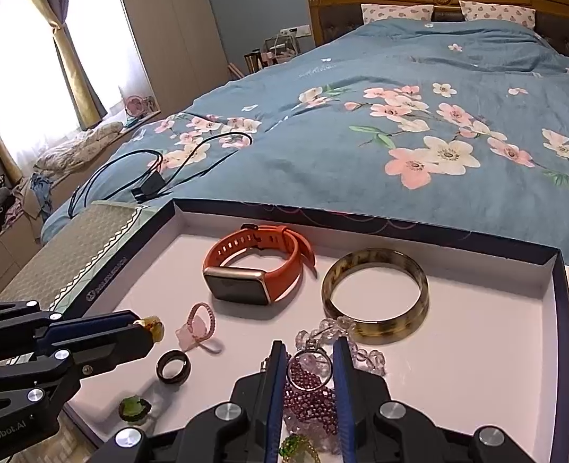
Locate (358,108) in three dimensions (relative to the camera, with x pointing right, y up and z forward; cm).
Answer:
(12.9, 22.4, 54.9)

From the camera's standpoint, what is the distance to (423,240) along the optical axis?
0.183 m

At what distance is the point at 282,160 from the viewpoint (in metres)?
0.474

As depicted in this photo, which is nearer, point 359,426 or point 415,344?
point 359,426

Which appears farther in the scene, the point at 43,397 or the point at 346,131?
the point at 346,131

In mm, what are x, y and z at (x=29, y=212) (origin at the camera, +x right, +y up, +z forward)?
(-1563, 169, 1552)

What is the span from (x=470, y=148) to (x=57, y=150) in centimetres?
228.1

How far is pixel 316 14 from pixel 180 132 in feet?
5.423

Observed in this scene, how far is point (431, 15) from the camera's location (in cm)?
145.6

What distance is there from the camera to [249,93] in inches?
42.74

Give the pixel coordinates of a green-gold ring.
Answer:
(300, 460)

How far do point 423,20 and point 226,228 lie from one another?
6.210ft

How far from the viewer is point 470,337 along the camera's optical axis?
14.6cm

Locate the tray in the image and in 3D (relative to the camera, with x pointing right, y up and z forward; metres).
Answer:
(554, 327), at (0.138, -0.045, 0.119)

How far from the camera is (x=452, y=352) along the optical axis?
0.143m

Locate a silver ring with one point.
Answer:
(309,363)

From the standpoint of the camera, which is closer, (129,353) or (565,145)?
(129,353)

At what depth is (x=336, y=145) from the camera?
461mm

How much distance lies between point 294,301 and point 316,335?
1.33 inches

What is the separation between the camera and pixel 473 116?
0.564 m
